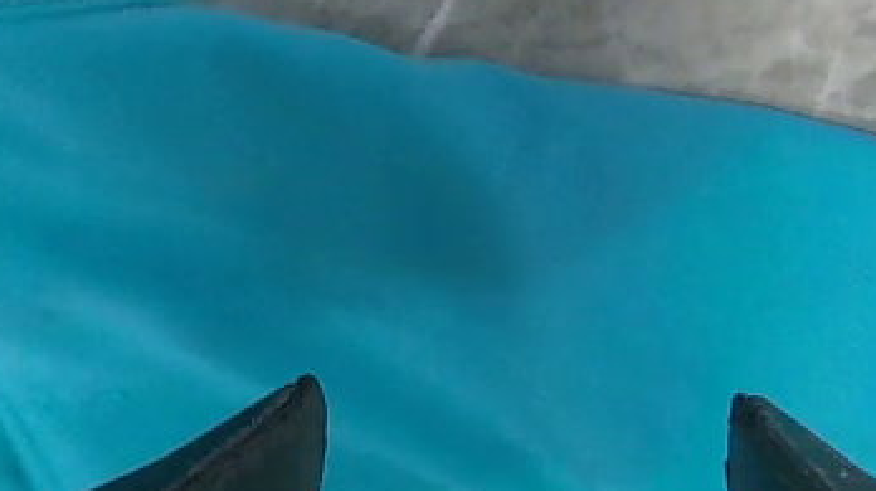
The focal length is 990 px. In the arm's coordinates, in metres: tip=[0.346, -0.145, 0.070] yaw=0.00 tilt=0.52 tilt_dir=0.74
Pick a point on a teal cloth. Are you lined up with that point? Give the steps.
Teal cloth: pixel (76, 210)
Where the gripper would land: (430, 258)
Offset right in the picture ≈ -0.058 m
Offset up in the picture ≈ 0.021 m
Picture right, in the arm's axes = (cos(yaw), sin(yaw)) = (cos(0.00), sin(0.00)) = (1.000, 0.000)
Picture up, in the arm's axes = (-sin(yaw), cos(yaw)) = (0.000, 1.000)
Move = offset right · picture right + offset up · picture up = -0.058 · (1.000, 0.000) + 0.021 · (0.000, 1.000) = (-0.058, 0.021) m
Goal = tip + move = (0.346, -0.145) + (-0.058, 0.021) = (0.288, -0.124) m
Length of the move = √((-0.058)² + 0.021²) = 0.062 m
Lined up (within 0.02 m)? 0.062 ≥ 0.02, so no
